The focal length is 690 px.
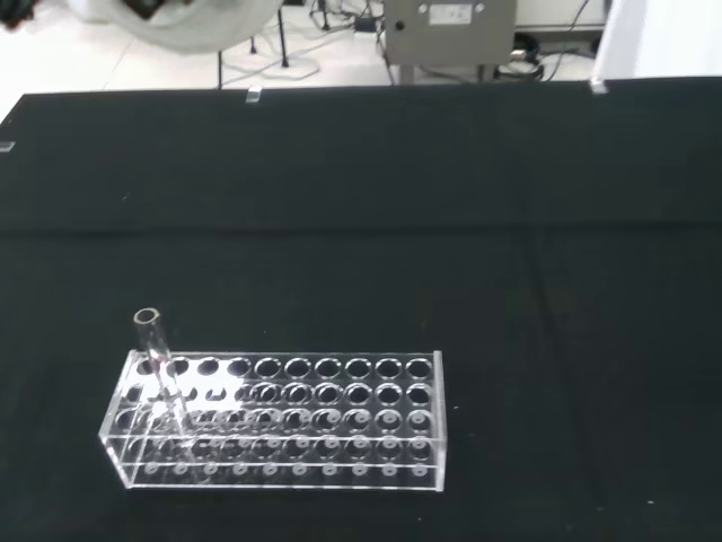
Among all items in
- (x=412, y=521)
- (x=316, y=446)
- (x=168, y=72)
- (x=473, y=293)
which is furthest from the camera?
(x=168, y=72)

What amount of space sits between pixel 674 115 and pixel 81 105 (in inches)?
32.68

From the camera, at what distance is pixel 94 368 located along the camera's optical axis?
0.639 m

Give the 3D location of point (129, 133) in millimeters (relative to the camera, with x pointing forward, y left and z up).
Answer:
(945, 320, 189)

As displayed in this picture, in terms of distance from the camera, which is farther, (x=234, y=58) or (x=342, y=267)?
(x=234, y=58)

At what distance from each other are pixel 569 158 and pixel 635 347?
316 millimetres

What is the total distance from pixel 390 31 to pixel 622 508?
5.791 feet

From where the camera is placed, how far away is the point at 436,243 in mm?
758

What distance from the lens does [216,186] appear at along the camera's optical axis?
0.848 m

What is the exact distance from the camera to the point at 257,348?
65.2 centimetres

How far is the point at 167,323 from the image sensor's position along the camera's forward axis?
2.228 ft

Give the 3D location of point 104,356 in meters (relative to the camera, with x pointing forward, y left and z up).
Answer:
(0.649, 0.243, -0.079)

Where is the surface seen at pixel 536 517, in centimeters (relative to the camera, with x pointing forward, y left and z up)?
(52.1, -12.9, -18.4)

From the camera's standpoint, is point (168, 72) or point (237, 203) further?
point (168, 72)

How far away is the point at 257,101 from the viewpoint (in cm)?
100.3

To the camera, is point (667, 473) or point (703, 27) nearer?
point (667, 473)

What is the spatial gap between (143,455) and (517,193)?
0.507 metres

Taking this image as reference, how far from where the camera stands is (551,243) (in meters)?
0.754

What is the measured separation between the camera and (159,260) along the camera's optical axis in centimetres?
74.9

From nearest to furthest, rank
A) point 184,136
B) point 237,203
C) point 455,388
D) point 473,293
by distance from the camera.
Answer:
point 455,388
point 473,293
point 237,203
point 184,136

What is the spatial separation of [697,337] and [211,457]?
45.3cm

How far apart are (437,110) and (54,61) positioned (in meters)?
2.130

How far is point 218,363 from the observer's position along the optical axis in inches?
22.60
